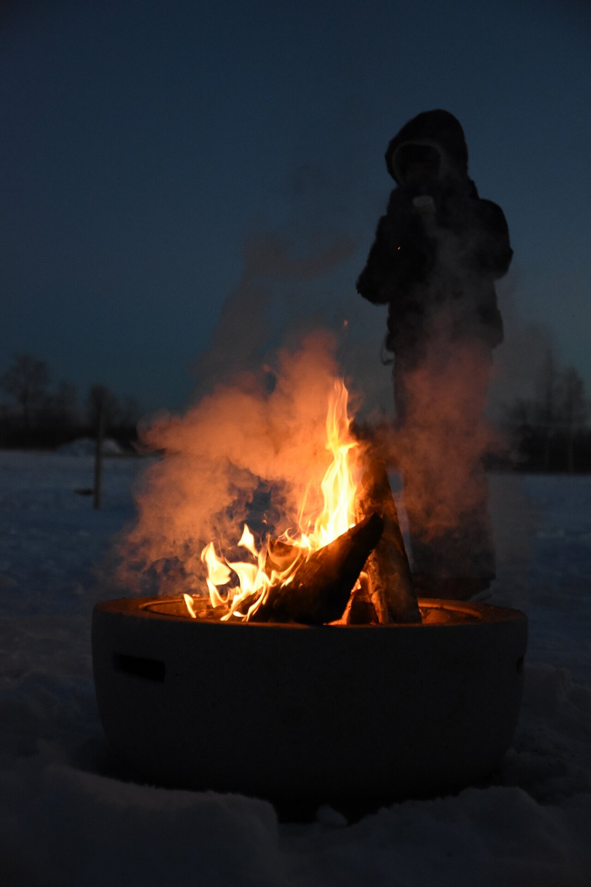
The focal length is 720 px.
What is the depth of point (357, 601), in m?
2.492
